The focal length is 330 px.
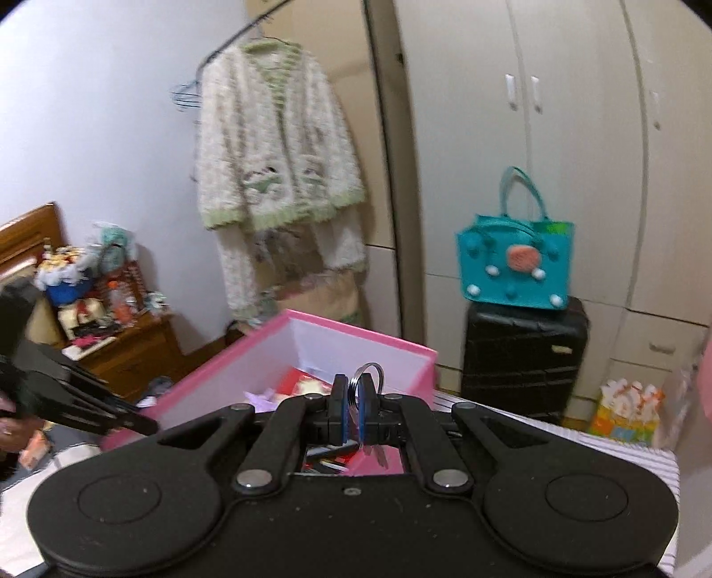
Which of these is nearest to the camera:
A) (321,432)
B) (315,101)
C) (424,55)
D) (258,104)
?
(321,432)

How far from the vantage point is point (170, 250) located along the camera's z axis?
1.365m

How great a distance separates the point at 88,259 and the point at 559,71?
1.649 m

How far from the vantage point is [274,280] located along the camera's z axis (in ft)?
4.992

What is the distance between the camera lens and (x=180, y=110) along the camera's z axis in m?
1.165

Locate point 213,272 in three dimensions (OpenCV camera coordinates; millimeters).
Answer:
(-697, -186, 1571)

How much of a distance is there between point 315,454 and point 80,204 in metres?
1.409

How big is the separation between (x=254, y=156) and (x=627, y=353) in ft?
4.397

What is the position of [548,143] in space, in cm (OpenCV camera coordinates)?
(53.4, -44.8, 69.7)

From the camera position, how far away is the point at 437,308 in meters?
1.152

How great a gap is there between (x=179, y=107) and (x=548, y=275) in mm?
1582

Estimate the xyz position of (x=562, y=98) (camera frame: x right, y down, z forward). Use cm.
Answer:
(55.9, -55.7, 60.9)

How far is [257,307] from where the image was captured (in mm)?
1124

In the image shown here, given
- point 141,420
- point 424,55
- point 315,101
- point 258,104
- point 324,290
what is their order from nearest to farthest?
point 141,420
point 424,55
point 258,104
point 315,101
point 324,290

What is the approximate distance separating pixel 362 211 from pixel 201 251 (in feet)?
2.659

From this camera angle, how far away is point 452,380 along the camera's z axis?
126.5 cm

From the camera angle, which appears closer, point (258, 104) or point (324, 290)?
point (258, 104)

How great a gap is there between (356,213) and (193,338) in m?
1.035

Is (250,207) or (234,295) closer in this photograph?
(250,207)

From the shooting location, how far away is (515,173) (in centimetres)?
79.3

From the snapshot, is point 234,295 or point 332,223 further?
point 332,223

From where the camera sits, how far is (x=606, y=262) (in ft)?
2.421

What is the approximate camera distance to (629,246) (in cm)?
67.5
